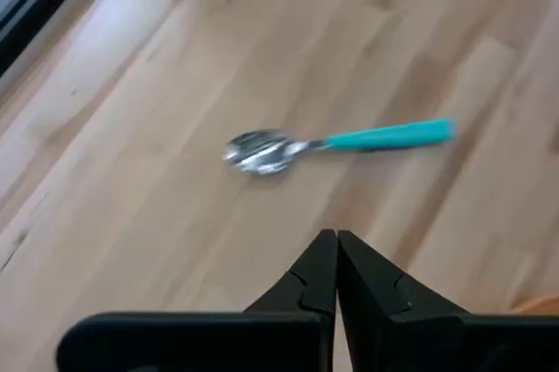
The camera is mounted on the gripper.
The separation between the fingertips and the spoon at pixel column 334, row 143 measures 19.2cm.
